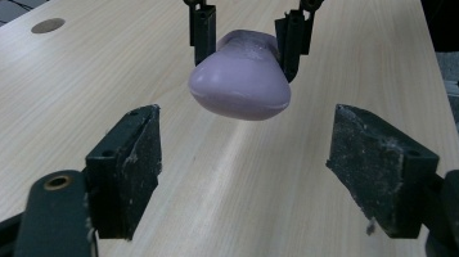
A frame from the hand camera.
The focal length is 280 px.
lens-to-bar distance: 0.136 m.
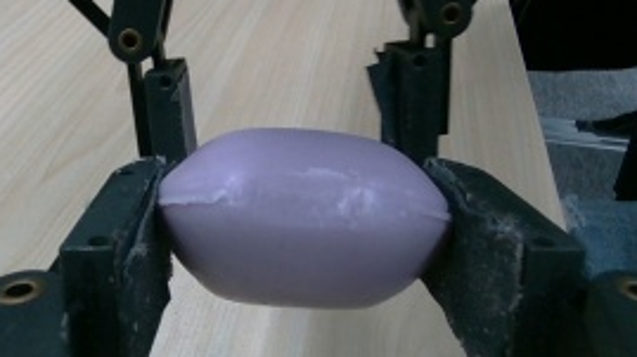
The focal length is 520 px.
lens-to-purple soap bar distance: 0.078 m.
